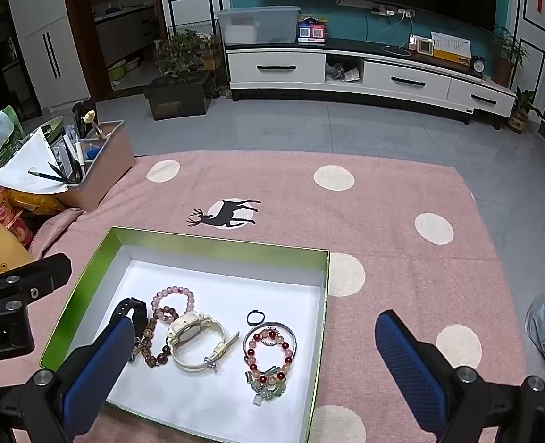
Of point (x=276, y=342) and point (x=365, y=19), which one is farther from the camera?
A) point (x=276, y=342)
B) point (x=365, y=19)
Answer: B) point (x=365, y=19)
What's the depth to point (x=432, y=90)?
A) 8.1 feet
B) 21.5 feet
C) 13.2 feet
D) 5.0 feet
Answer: D) 5.0 feet
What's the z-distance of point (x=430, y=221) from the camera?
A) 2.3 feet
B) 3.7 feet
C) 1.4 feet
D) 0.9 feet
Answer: C) 1.4 feet
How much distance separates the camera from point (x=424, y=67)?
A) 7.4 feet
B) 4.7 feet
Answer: B) 4.7 feet
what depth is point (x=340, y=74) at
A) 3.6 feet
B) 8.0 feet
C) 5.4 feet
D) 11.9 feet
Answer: C) 5.4 feet
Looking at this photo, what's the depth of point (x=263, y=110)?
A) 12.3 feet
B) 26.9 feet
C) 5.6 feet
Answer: C) 5.6 feet
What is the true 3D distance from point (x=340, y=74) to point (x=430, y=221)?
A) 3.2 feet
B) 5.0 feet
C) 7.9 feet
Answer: B) 5.0 feet
